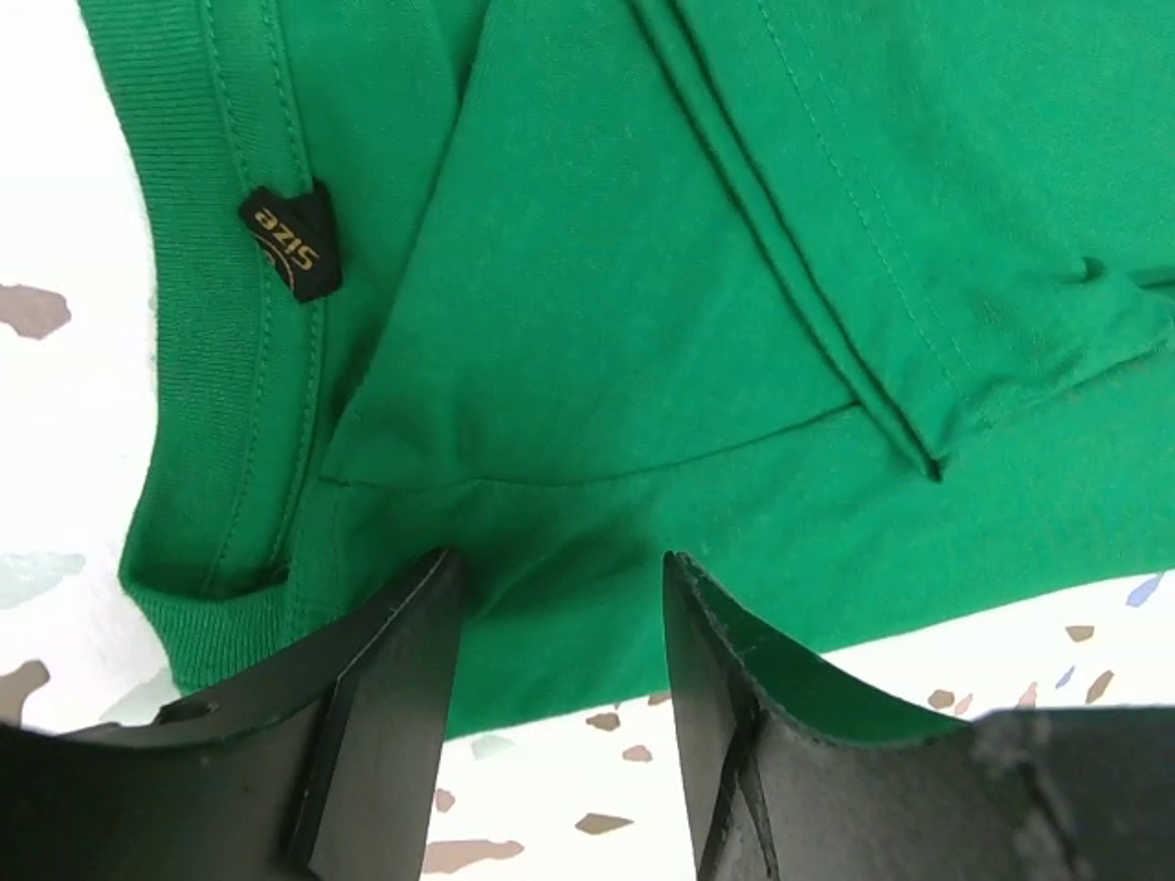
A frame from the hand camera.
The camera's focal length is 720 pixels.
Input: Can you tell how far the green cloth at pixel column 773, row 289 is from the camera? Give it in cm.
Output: 15.7 centimeters
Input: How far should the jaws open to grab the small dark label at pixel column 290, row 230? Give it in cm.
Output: 1.3 centimeters
